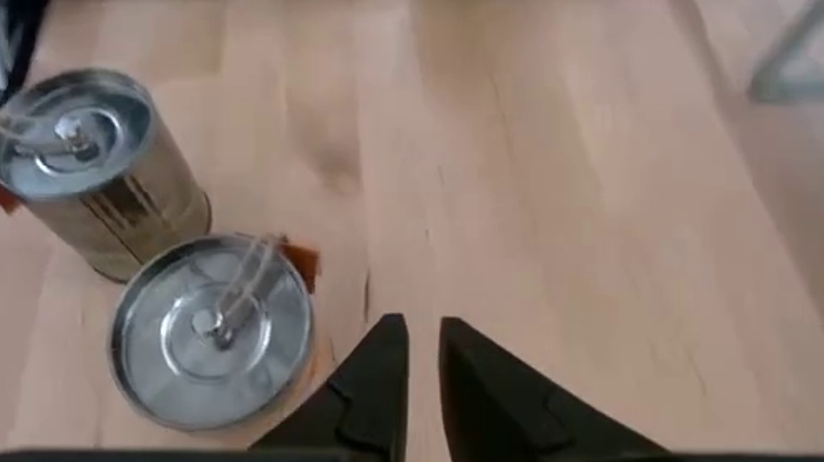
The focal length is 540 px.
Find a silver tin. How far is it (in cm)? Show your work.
Position in the image: (108, 187)
Opposite edges: (31, 210), (167, 131)
Apparent size = √((167 - 31)² + (210 - 131)²) = 157 px
Real size ≈ 6.8 cm
Depth = focal length · real size / apparent size = 540 · 6.8 / 157 = 23.4 cm
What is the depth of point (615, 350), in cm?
27.9
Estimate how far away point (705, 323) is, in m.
0.284
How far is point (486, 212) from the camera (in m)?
0.319
